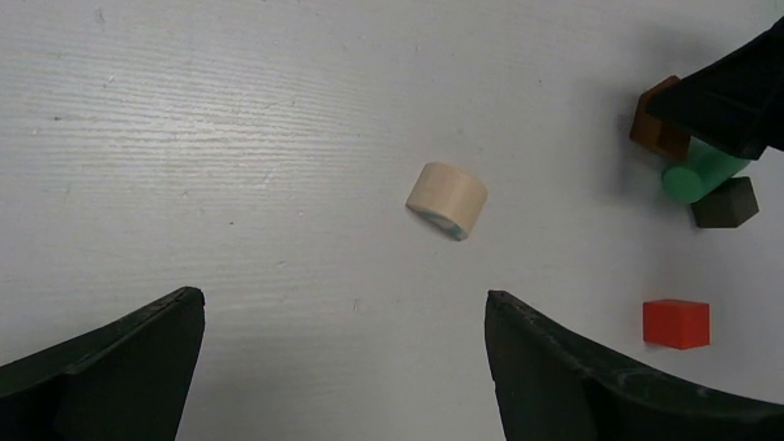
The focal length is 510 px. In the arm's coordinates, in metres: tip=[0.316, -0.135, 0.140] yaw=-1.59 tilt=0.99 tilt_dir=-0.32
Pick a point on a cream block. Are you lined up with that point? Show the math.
Cream block: at (447, 199)
Where the gripper would land if lowered straight down: (253, 284)
Offset right in the image ≈ 0.103 m
Offset up in the image ≈ 0.047 m
Image right, in the arm's axes = (cos(yaw), sin(yaw)) = (cos(-1.59), sin(-1.59)) = (-0.019, -1.000)
Image up, in the arm's axes = (-sin(yaw), cos(yaw)) = (1.000, -0.019)
Move = offset right · image right + offset up · image up = 0.103 · (-0.019, -1.000) + 0.047 · (1.000, -0.019) = (0.045, -0.104) m
Target = tip + move = (0.316, -0.135) + (0.045, -0.104) = (0.361, -0.239) m
Length of the move = √(0.045² + (-0.104)²) = 0.113 m
Lined up (within 0.02 m)? 0.113 ≥ 0.02, so no
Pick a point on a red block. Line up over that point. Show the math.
Red block: at (674, 323)
Where the gripper would land if lowered straight down: (253, 284)
Offset right in the image ≈ 0.284 m
Offset up in the image ≈ -0.030 m
Image right, in the arm's axes = (cos(yaw), sin(yaw)) = (cos(-1.59), sin(-1.59)) = (-0.019, -1.000)
Image up, in the arm's axes = (-sin(yaw), cos(yaw)) = (1.000, -0.019)
Move = offset right · image right + offset up · image up = 0.284 · (-0.019, -1.000) + (-0.030) · (1.000, -0.019) = (-0.035, -0.283) m
Target = tip + move = (0.316, -0.135) + (-0.035, -0.283) = (0.281, -0.418) m
Length of the move = √((-0.035)² + (-0.283)²) = 0.285 m
Lined up already (within 0.02 m)? 0.285 ≥ 0.02, so no
